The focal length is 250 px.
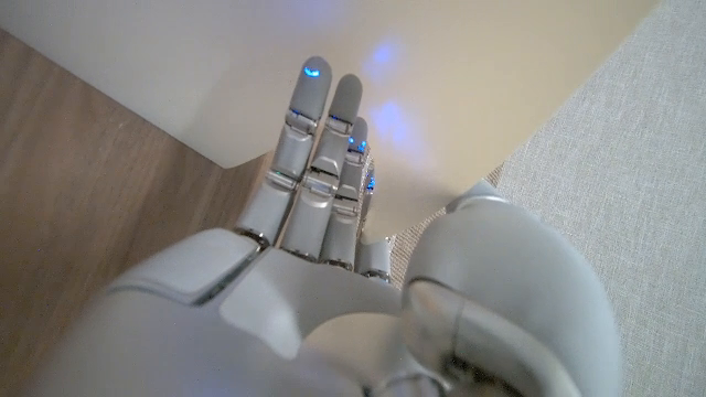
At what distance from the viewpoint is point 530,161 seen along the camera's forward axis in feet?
1.602

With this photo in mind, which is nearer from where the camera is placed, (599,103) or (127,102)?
(127,102)

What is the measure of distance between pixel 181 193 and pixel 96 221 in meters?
0.050

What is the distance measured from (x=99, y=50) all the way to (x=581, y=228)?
25.05 inches

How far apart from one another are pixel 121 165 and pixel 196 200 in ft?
0.188

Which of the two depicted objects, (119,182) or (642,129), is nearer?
(119,182)

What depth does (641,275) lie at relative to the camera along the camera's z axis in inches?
16.42

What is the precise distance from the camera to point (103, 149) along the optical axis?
141mm

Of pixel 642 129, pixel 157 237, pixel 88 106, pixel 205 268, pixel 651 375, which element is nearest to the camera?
pixel 205 268

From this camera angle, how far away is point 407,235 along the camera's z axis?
0.516 meters

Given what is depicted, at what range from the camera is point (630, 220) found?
43.4cm

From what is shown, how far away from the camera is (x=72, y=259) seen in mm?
143

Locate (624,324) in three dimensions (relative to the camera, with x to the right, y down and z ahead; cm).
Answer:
(44.5, 18.0, 41.0)

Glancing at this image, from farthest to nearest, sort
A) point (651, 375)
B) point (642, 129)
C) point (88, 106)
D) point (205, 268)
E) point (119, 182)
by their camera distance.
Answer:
point (642, 129)
point (651, 375)
point (119, 182)
point (88, 106)
point (205, 268)

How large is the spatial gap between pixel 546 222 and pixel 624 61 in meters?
0.336

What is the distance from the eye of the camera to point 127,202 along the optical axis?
0.160m

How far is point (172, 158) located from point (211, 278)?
156mm

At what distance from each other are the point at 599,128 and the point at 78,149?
27.91 inches

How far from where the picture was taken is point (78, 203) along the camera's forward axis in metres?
0.139

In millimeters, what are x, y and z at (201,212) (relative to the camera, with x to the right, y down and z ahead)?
(-134, 4, 212)

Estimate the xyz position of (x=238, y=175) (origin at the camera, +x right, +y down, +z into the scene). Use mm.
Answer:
(-114, -28, 238)

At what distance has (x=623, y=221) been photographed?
0.436 metres

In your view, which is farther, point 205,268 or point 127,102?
point 127,102
